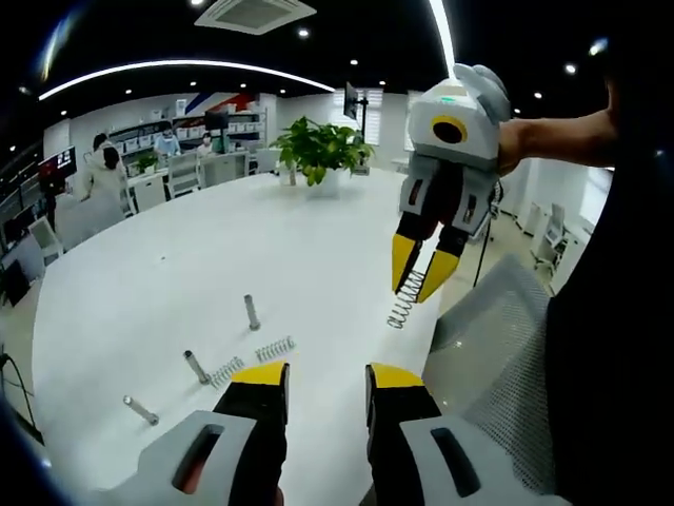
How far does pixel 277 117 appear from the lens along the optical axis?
6.234 metres

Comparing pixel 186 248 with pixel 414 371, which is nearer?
pixel 414 371

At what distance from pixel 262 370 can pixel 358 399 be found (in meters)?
0.182

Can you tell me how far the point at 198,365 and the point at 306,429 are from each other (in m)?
0.139

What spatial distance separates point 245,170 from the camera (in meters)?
1.773

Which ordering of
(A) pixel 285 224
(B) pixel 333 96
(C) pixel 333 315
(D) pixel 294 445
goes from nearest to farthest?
1. (D) pixel 294 445
2. (C) pixel 333 315
3. (A) pixel 285 224
4. (B) pixel 333 96

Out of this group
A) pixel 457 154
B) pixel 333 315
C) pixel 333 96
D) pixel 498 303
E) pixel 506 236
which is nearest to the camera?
pixel 457 154

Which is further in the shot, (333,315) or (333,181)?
(333,181)

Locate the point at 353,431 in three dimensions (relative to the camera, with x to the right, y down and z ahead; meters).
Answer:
(0.023, 0.180, 0.188)

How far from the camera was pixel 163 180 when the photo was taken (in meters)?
2.155

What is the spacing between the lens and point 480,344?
0.242 meters

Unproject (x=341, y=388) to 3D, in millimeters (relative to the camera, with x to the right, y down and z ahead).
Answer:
(12, 149, 236)

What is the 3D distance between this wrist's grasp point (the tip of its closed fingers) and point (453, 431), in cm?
7.8

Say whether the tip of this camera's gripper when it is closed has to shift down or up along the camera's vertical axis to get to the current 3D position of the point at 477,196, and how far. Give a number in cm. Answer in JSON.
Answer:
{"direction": "up", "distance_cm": 11.3}

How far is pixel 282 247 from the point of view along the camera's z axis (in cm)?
51.5

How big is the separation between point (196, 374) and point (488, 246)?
338.3cm

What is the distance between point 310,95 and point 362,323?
7.458m

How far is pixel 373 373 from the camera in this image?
9.4 cm

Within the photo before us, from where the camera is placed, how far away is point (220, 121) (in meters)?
3.204

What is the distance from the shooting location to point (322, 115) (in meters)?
5.560

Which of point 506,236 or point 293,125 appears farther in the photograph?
point 506,236

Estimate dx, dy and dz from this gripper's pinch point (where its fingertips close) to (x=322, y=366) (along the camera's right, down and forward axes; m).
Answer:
(-0.015, 0.073, 0.146)

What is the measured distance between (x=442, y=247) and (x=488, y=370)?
0.620 feet

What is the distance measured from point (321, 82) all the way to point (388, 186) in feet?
18.724

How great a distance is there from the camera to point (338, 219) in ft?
2.259

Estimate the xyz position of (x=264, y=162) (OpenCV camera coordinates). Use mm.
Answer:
(-501, -751, 1501)

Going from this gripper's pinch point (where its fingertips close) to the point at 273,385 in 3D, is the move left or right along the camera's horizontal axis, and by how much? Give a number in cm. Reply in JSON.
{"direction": "left", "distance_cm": 2.7}
